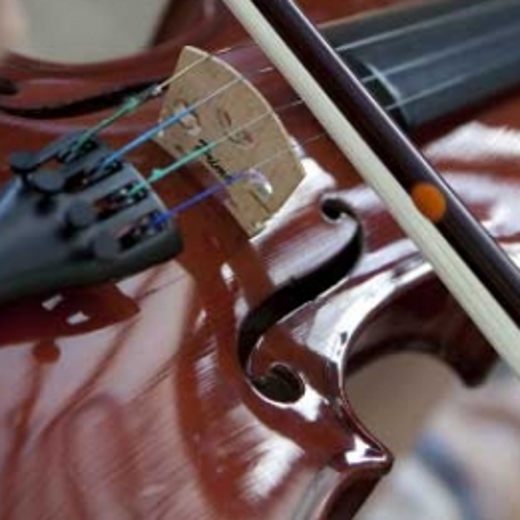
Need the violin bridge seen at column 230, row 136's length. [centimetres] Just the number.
3.6
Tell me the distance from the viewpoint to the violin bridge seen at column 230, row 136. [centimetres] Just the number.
40.4
